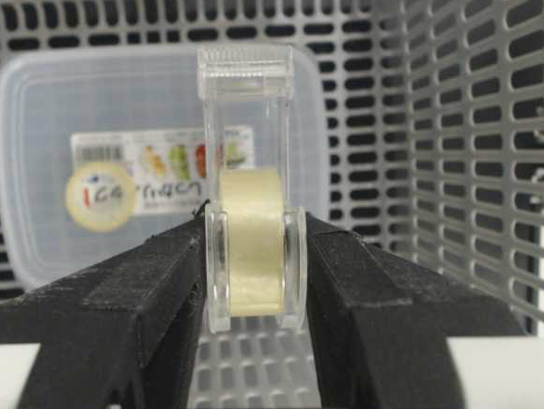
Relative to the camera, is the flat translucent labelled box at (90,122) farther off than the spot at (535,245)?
Yes.
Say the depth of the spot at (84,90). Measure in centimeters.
37.8 cm.
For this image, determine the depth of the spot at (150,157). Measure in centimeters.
38.3 cm.
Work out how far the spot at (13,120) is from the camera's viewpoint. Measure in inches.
14.8 in.
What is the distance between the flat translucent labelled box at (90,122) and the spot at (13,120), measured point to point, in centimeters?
4.8 cm.
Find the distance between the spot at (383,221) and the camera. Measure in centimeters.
48.1 cm.
